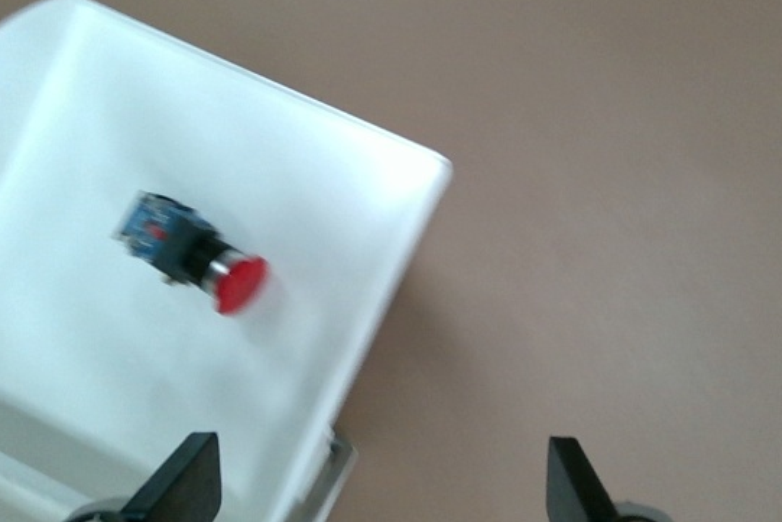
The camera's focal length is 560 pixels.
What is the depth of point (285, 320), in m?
0.33
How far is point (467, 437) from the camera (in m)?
0.46
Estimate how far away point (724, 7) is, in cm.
44.1
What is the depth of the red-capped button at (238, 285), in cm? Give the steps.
Actual size ≈ 3.6 cm
Edges: (217, 310), (262, 259)
Size in the image = sqrt((262 - 217)^2 + (310 - 259)^2) = 68 px
Distance = focal length * actual size / size in the image = 560 * 3.6 / 68 = 29.6 cm
